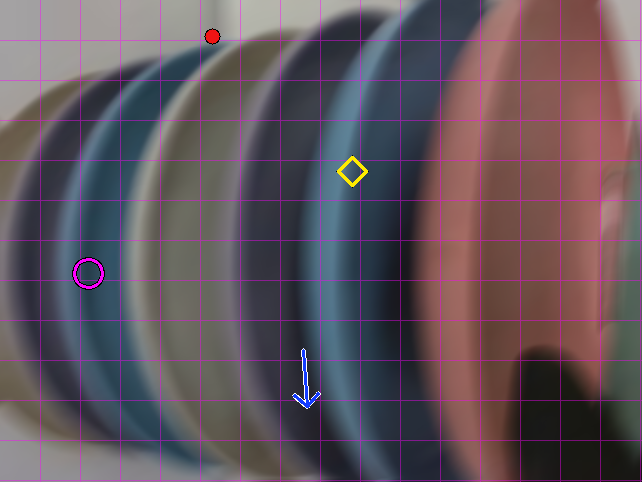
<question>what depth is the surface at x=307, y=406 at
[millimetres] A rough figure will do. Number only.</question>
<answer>219</answer>
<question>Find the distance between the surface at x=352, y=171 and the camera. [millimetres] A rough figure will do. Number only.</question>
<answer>189</answer>
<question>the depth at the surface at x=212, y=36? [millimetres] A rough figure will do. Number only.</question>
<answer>453</answer>
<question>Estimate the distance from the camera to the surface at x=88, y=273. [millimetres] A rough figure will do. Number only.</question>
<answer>240</answer>
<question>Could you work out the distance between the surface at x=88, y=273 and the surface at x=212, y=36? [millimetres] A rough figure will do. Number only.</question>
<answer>262</answer>
